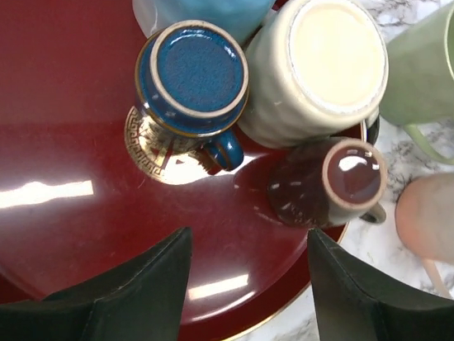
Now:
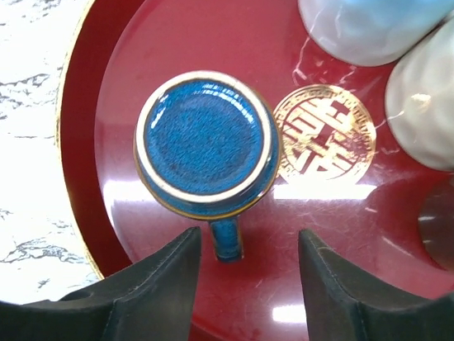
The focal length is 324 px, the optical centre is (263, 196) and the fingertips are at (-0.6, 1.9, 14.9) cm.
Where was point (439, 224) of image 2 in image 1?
[282, 192]
